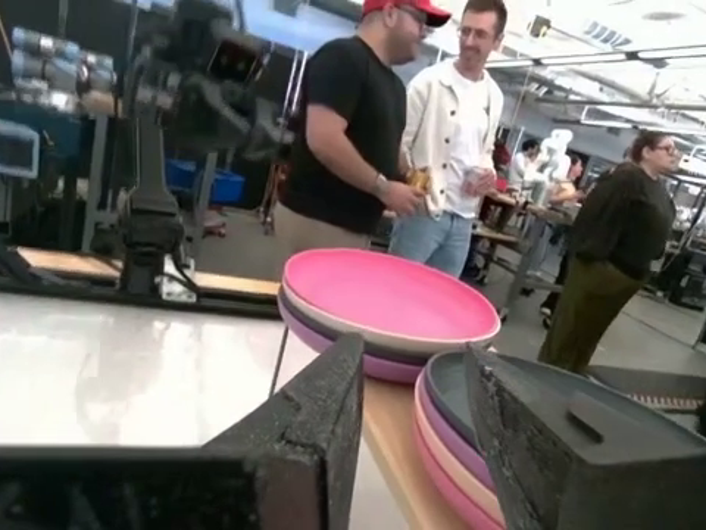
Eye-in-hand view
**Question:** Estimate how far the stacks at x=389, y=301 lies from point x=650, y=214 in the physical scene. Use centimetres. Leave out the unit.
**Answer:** 211.1

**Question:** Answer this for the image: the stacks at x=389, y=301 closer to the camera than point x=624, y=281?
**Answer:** yes

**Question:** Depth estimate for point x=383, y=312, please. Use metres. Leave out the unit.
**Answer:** 0.433

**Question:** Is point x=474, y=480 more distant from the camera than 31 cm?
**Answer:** no

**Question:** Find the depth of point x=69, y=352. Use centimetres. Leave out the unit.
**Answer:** 56.9

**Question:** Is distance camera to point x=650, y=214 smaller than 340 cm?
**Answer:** yes

